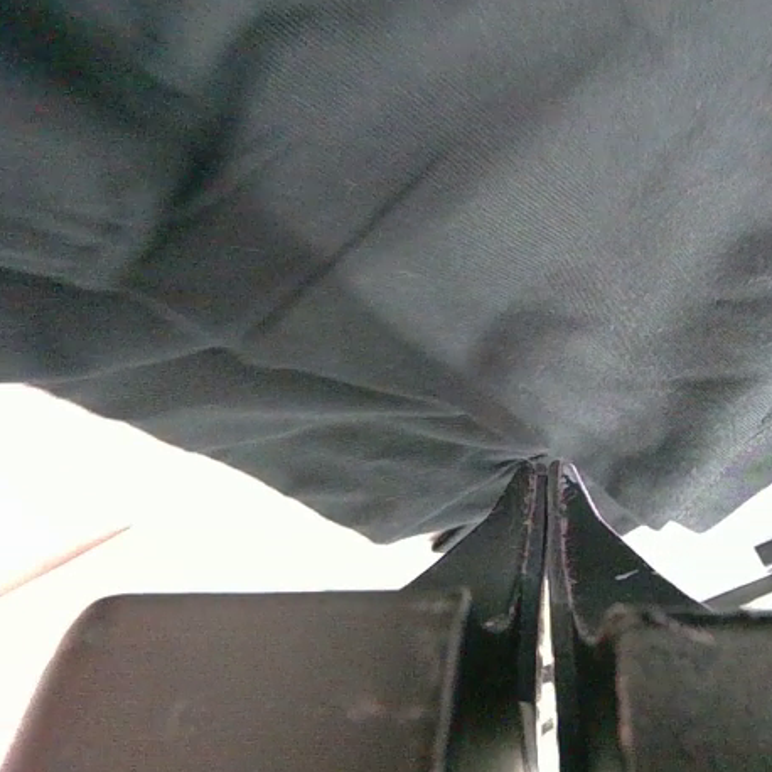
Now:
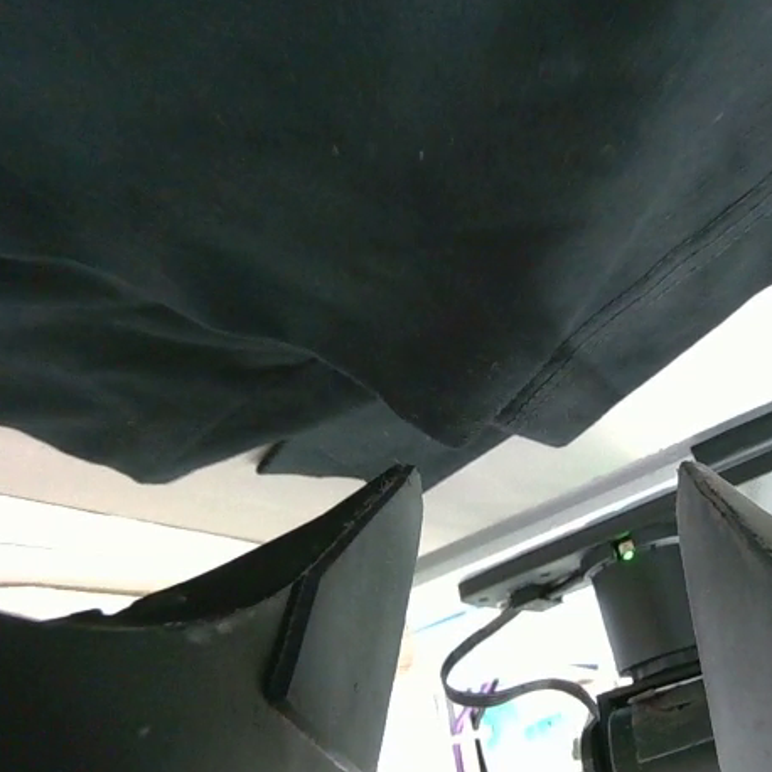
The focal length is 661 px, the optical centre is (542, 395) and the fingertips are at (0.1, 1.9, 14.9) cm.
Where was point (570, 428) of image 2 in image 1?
[712, 518]
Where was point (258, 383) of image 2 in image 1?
[493, 473]
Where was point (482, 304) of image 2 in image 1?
[690, 425]
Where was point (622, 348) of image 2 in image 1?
[759, 457]
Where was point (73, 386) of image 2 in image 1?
[354, 472]
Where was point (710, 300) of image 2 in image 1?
out of view
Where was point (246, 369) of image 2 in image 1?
[485, 462]
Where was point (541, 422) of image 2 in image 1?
[696, 511]
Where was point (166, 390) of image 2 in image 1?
[426, 474]
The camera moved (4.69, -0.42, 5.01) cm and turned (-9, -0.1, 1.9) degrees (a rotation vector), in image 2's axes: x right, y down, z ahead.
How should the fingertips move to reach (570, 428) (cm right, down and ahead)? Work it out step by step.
In image 1: (712, 518)
Lens distortion: small
Corrected for the turn = (712, 518) rotated by (9, 0.1, -1.9) degrees = (713, 407)
Shift in x = 713 - 570 = 143 px
Pixels from centre = 713 - 542 = 171 px
Depth = (focal length * move right - pixels from centre * move ahead) / shift = (661 * 4.69 - 171 * 5.01) / 143 = (3100.09 - 856.71) / 143 = 2243.38 / 143 = 15.7 cm
Right of the camera = (x - centre x) * depth / focal length = (570 - 542) * 15.7 / 661 = 0.7 cm
Down from the camera = (y - centre y) * depth / focal length = (428 - 395) * 15.7 / 661 = 0.8 cm
Offset = (right, down, depth) - fingertips = (0.7, 0.8, 15.7) - (0.1, 1.9, 14.9) = (0.6, -1.1, 0.8) cm
Between the fingers? maybe
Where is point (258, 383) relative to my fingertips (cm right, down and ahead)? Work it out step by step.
In image 1: (493, 473)
Lens distortion: small
Corrected for the turn = (493, 473) rotated by (9, 0.1, -1.9) degrees = (495, 370)
Shift in x = 495 - 258 = 237 px
Pixels from centre = 495 - 542 = -47 px
Depth = (focal length * move right - pixels from centre * move ahead) / shift = (661 * 4.69 - (-47) * 5.01) / 237 = (3100.09 - (-235.47)) / 237 = 3335.56 / 237 = 14.1 cm
Right of the camera = (x - centre x) * depth / focal length = (258 - 542) * 14.1 / 661 = -6.1 cm
Down from the camera = (y - centre y) * depth / focal length = (383 - 395) * 14.1 / 661 = -0.3 cm
Offset = (right, down, depth) - fingertips = (-6.1, -0.3, 14.1) - (0.1, 1.9, 14.9) = (-6.2, -2.2, -0.8) cm
Between the fingers? no
